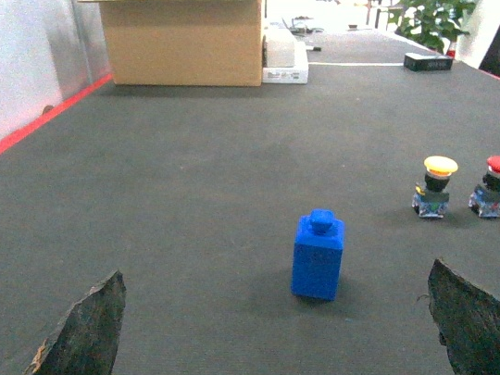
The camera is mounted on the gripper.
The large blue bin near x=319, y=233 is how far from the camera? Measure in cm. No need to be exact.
36
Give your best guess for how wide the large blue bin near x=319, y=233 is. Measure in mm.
44
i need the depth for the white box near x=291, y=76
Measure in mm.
1139
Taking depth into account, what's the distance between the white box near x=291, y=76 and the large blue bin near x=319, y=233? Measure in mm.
887
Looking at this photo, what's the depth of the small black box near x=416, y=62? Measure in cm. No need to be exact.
130
